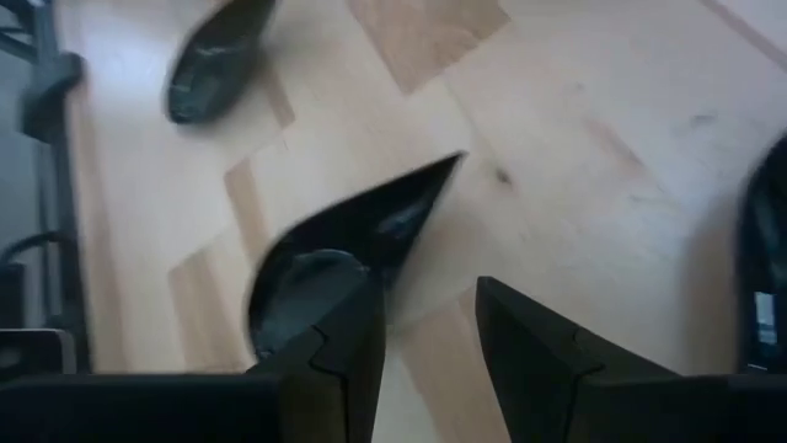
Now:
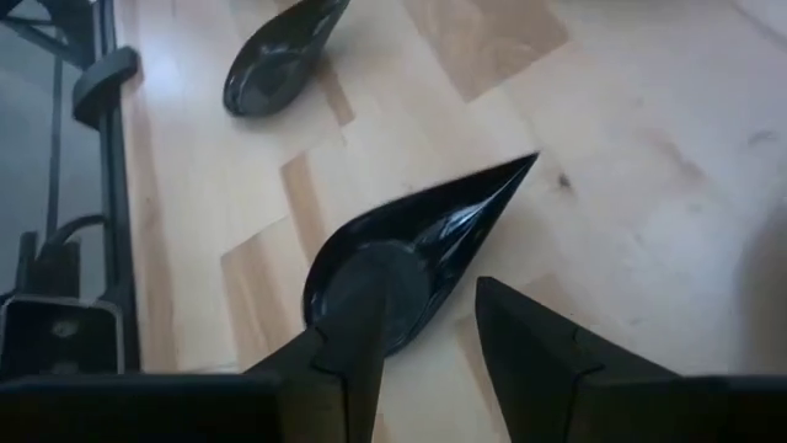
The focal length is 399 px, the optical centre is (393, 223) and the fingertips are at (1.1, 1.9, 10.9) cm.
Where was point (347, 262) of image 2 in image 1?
[288, 272]
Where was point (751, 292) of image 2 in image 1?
[692, 285]
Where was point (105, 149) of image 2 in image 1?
[54, 162]
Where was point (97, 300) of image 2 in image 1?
[42, 327]
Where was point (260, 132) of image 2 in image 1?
[202, 138]
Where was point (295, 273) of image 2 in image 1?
[240, 285]
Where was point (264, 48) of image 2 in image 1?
[203, 50]
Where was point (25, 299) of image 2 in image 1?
out of view
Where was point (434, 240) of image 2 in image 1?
[373, 245]
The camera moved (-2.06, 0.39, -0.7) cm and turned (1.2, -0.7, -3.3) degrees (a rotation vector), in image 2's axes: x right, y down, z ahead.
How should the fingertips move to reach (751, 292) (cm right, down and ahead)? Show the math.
Same point in image 1: (692, 285)
Lens distortion: small
With the camera's turn undone = (692, 285) rotated by (-1.2, 0.7, 3.3) degrees = (697, 312)
Disparity in x = 697 - 751 = -54 px
Pixels from centre = 697 - 393 = 304 px
Depth = (focal length · move right - pixels from centre · move ahead) / disparity = (399 · (-2.06) - 304 · (-0.7)) / (-54) = (-821.94 - (-212.8)) / (-54) = -609.14 / (-54) = 11.3 cm
Right of the camera ≈ 10.3 cm
Down from the camera ≈ 2.0 cm
Offset = (right, down, depth) - fingertips = (10.3, 2.0, 11.3) - (1.1, 1.9, 10.9) = (9.2, 0.1, 0.4) cm
Between the fingers? no
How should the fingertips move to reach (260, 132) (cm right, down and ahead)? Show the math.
Same point in image 1: (202, 138)
Lens distortion: small
With the camera's turn undone = (202, 138) rotated by (-1.2, 0.7, 3.3) degrees = (214, 137)
Disparity in x = 214 - 260 = -46 px
Pixels from centre = 214 - 393 = -179 px
Depth = (focal length · move right - pixels from centre · move ahead) / disparity = (399 · (-2.06) - (-179) · (-0.7)) / (-46) = (-821.94 - 125.3) / (-46) = -947.24 / (-46) = 20.6 cm
Right of the camera = (x - centre x) · depth / focal length = (260 - 393) · 20.6 / 399 = -6.9 cm
Down from the camera = (y - centre y) · depth / focal length = (132 - 223) · 20.6 / 399 = -4.7 cm
Offset = (right, down, depth) - fingertips = (-6.9, -4.7, 20.6) - (1.1, 1.9, 10.9) = (-8.0, -6.6, 9.7) cm
Between the fingers? no
